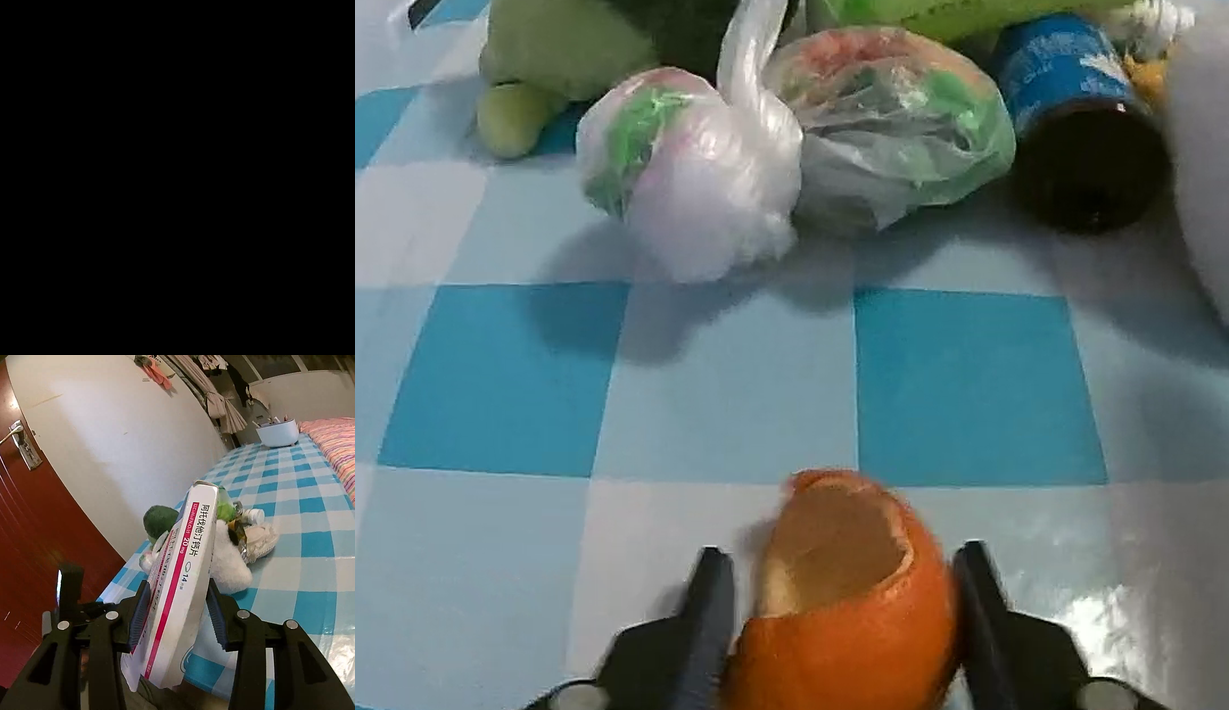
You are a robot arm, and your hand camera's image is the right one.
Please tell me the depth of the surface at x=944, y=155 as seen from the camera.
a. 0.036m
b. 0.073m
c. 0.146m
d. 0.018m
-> c
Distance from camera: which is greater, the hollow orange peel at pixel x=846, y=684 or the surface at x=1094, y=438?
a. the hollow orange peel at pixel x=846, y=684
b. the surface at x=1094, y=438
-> b
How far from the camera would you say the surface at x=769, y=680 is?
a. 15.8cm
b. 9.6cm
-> b
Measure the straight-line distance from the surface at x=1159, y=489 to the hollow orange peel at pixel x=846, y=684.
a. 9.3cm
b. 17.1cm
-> a
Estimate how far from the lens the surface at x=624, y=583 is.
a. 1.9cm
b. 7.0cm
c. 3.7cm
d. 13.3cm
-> d
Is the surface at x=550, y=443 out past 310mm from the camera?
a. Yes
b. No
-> b
